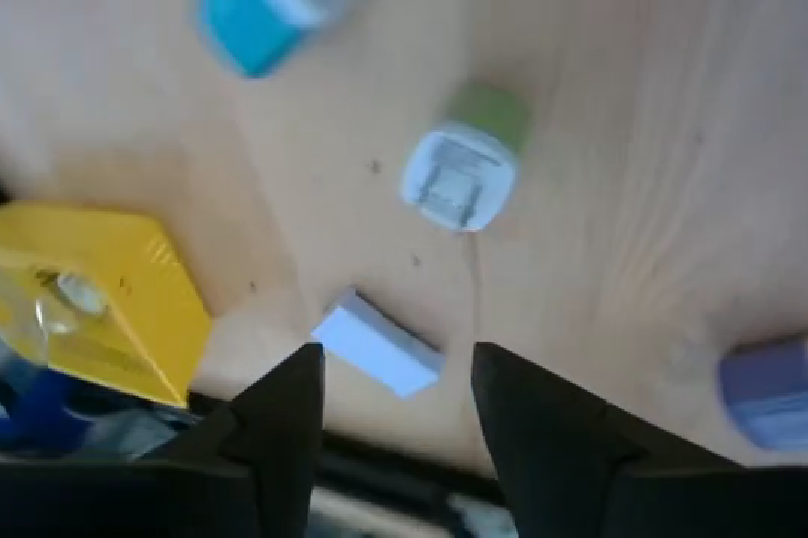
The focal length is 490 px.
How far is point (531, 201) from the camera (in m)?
0.178
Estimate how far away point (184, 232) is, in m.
0.286
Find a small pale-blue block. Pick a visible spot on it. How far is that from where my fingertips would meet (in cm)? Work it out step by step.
Where the fingertips would meet: pixel (395, 359), depth ≈ 11.0 cm
Small pale-blue block: pixel (379, 345), depth ≈ 25.6 cm
Forward = object depth - fingertip depth = 25.6 - 11.0 = 14.6 cm
Right of the fingertips ≈ 0.5 cm
Down from the fingertips ≈ 1.8 cm
Distance = √(forward² + right² + down²) = √(14.6² + 0.5² + 1.8²) = 14.7 cm
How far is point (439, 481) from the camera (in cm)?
34.7
